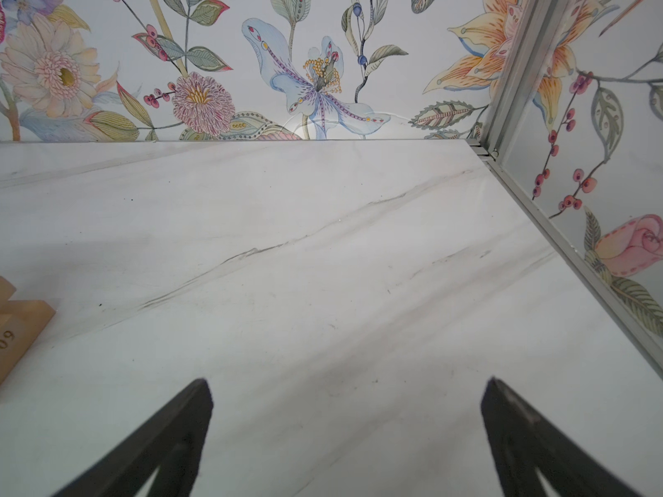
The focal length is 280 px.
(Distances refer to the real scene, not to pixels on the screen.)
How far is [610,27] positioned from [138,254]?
515 millimetres

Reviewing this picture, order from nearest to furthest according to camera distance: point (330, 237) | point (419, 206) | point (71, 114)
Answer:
1. point (330, 237)
2. point (419, 206)
3. point (71, 114)

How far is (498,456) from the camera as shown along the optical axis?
0.282 ft

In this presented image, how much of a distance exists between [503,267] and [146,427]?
262 mm

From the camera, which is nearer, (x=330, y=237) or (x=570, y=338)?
(x=570, y=338)

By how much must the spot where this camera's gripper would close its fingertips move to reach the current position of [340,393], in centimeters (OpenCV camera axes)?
(0.2, 3.8, 8.1)

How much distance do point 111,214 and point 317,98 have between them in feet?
1.015

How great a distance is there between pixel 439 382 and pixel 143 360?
0.194m

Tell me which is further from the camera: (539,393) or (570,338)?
(570,338)

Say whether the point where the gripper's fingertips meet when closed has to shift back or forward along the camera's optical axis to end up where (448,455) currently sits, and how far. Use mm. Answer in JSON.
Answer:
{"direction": "forward", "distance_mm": 57}

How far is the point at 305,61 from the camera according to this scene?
40.1 cm

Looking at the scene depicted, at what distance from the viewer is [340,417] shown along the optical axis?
0.168 m

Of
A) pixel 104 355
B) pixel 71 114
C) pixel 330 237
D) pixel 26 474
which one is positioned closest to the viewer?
pixel 26 474

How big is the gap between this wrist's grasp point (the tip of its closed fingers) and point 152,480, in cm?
5.8

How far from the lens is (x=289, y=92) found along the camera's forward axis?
0.427 metres

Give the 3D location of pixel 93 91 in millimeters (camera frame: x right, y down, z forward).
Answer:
(-348, -216, 416)

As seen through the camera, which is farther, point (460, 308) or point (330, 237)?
point (330, 237)

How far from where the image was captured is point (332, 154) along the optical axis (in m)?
0.385

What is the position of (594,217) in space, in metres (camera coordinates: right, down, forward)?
(0.294, -0.032, 0.295)

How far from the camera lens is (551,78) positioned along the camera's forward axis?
1.122 feet

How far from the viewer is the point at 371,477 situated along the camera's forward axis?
0.489 ft

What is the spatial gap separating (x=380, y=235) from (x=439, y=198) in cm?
9.6

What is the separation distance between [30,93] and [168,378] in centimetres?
49.7

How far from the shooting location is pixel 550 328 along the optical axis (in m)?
0.202

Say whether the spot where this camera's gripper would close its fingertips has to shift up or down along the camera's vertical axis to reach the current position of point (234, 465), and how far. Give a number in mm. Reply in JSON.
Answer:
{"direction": "down", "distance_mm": 61}

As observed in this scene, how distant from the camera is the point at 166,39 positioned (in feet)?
1.251

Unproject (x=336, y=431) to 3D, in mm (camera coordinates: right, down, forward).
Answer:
(3, 97, 163)
